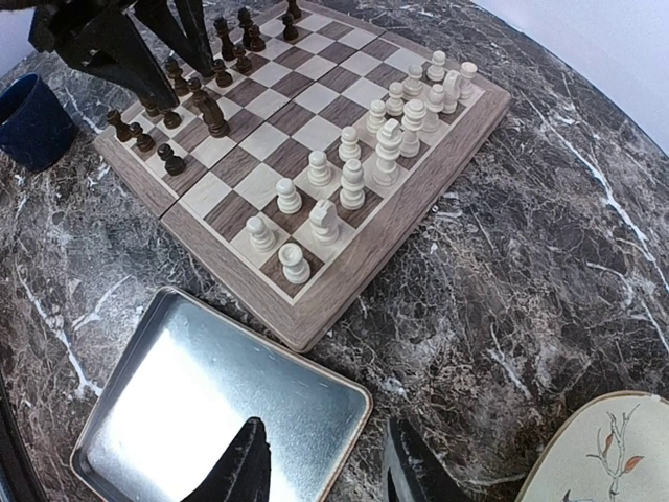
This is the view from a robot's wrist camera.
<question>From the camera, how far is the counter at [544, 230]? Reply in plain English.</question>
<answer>9.9 inches or so.</answer>
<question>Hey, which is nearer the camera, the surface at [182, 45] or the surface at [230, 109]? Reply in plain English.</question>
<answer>I'd say the surface at [182, 45].</answer>
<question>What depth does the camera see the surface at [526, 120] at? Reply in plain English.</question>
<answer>The depth is 11.7 inches.</answer>
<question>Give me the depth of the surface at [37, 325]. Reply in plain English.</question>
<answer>Roughly 9.7 inches.</answer>
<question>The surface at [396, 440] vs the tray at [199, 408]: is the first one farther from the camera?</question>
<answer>no</answer>
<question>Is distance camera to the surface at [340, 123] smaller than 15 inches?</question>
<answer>yes</answer>
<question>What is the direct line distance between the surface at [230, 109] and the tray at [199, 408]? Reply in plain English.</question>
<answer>It's about 9.4 inches.</answer>
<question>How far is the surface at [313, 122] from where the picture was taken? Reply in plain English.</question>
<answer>10.7 inches.</answer>
